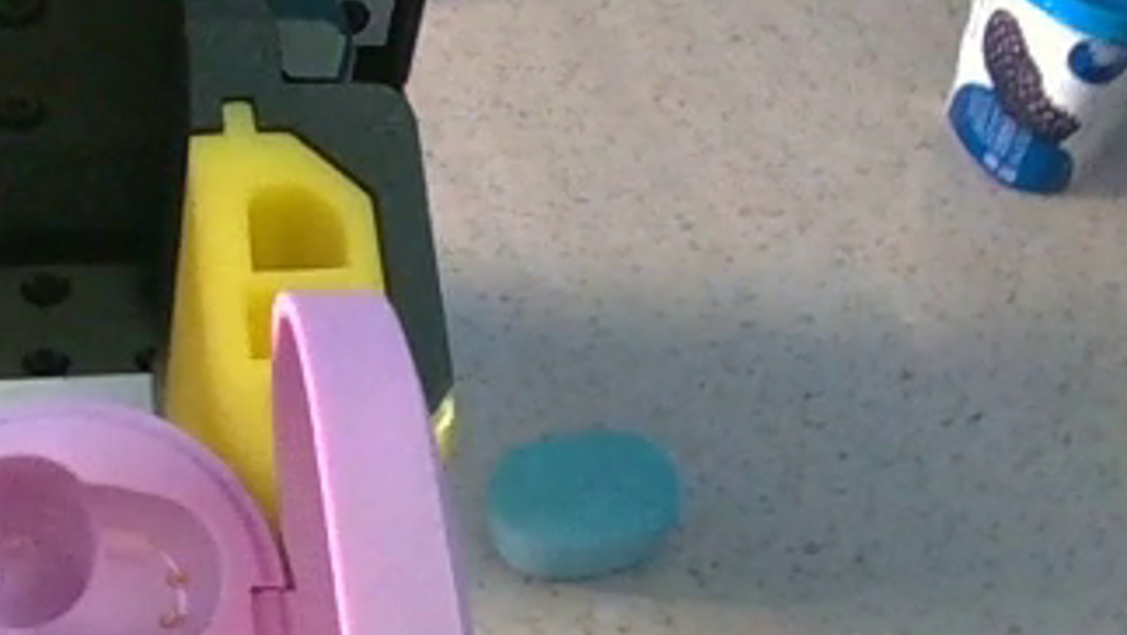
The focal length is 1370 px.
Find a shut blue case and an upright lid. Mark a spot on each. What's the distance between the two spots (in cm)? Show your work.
Shut blue case: at (584, 504), depth ≈ 41.0 cm
Upright lid: at (385, 566), depth ≈ 8.7 cm
Gap across the image ≈ 7.5 cm
Depth gap = 41.0 − 8.7 = 32.3 cm
Distance = √(gap across the image² + depth gap²) = √(7.5² + 32.3²) = 33.2 cm
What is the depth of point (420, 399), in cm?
9.5
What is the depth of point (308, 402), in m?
0.096
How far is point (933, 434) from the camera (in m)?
0.461
